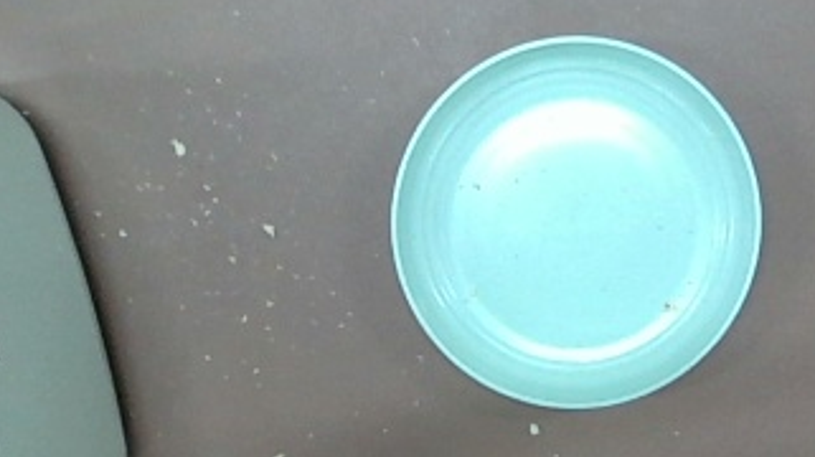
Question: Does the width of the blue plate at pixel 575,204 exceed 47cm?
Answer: no

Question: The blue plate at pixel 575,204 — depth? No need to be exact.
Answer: about 54cm

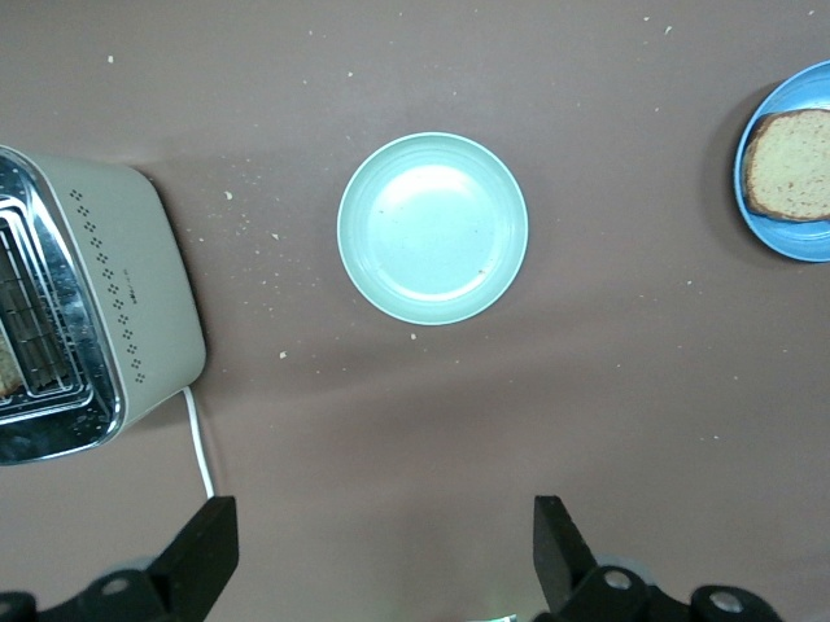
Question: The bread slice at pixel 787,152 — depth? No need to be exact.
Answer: about 50cm

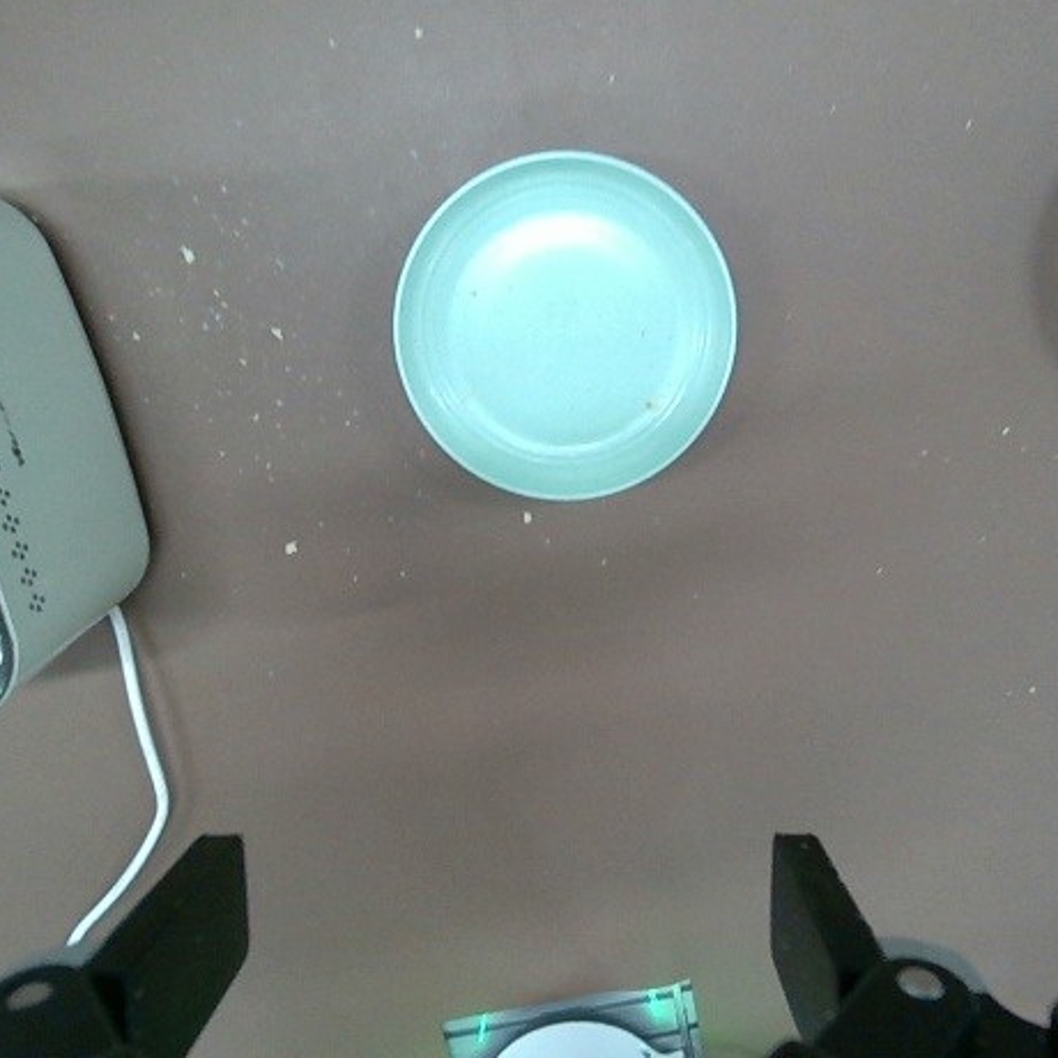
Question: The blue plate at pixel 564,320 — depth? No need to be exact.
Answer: about 53cm

